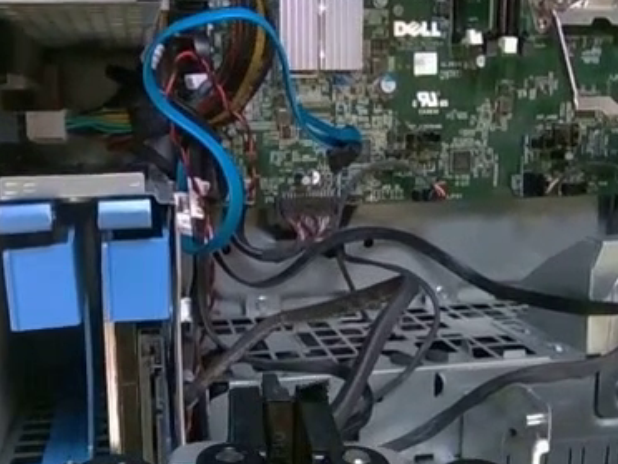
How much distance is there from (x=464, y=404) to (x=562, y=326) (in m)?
0.07

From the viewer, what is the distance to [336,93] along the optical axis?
35.0cm

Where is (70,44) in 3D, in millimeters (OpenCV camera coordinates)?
(-107, -85, 283)

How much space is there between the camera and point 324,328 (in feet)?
1.11

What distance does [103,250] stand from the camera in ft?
0.65

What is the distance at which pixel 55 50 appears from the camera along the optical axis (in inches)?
11.87

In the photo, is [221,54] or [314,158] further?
[314,158]

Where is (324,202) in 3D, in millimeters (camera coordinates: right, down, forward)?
(8, -16, 355)

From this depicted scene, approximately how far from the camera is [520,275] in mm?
414

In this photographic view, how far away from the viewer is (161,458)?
0.22 meters

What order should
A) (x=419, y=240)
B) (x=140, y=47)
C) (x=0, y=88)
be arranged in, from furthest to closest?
1. (x=419, y=240)
2. (x=140, y=47)
3. (x=0, y=88)

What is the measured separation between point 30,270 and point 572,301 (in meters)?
0.24

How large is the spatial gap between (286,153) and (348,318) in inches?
3.66

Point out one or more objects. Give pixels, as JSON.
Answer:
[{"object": "looped blue cable", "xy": [183, 122]}]

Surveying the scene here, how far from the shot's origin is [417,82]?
14.26 inches

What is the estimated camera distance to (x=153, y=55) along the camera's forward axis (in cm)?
23.1

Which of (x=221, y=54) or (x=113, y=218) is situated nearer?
(x=113, y=218)

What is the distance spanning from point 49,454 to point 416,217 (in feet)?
0.77
